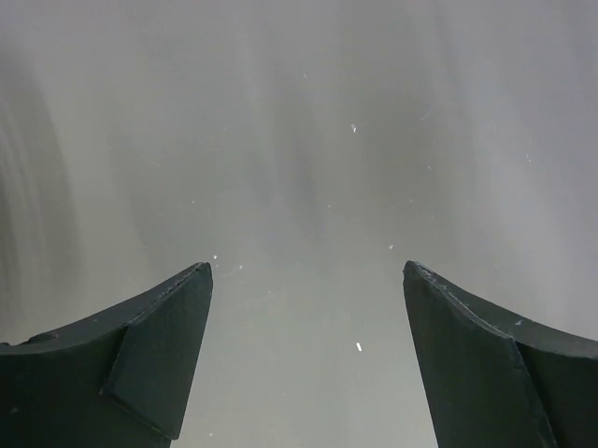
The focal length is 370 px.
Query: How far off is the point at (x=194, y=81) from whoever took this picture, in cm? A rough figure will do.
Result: 28 centimetres
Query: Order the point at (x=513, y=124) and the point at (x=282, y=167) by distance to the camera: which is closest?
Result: the point at (x=282, y=167)
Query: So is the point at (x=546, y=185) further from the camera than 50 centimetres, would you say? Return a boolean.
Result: false
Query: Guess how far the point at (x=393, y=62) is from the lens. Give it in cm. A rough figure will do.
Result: 32 centimetres
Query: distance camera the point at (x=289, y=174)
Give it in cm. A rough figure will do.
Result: 30 centimetres
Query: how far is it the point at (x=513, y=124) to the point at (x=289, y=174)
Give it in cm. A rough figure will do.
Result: 23 centimetres
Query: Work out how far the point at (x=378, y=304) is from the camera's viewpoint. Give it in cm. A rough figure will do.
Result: 32 centimetres
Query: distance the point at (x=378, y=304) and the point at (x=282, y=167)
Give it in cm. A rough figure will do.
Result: 14 centimetres
